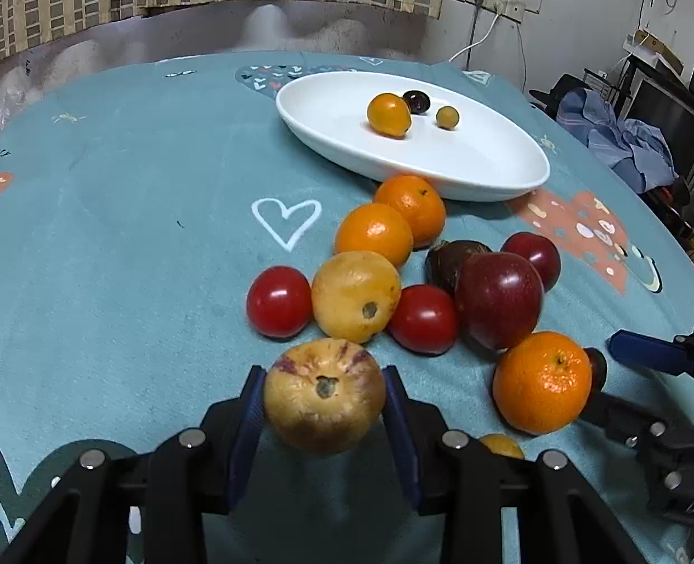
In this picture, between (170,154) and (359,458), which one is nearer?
(359,458)

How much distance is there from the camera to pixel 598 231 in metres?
0.258

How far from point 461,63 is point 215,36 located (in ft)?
2.651

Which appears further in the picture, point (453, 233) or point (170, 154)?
point (170, 154)

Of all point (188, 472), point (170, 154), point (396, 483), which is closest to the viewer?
point (188, 472)

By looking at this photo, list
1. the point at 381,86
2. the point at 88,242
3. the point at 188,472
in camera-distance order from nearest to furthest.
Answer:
the point at 188,472 → the point at 88,242 → the point at 381,86

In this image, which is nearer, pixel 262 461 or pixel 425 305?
pixel 262 461

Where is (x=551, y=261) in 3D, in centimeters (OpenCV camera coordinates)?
(11.7, -1.2, 17.1)

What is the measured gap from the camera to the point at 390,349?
0.500ft

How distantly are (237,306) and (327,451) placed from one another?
8.3cm

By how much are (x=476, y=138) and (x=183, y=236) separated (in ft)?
1.009

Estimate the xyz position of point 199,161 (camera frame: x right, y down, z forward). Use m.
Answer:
(-0.111, -0.093, 0.233)

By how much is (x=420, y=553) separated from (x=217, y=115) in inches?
14.17

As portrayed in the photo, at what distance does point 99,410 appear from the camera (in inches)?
4.26

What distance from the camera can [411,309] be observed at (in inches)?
5.65

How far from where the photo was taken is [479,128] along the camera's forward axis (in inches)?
13.46

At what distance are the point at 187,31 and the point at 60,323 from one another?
1016 mm

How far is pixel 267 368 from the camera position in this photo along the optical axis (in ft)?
0.453

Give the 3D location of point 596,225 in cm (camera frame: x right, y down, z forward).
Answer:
(24.3, -5.5, 26.5)

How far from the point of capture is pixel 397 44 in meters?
0.917

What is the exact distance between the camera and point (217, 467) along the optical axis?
0.219 feet

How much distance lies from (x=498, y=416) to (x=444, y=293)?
62mm

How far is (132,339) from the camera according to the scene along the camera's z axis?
133mm
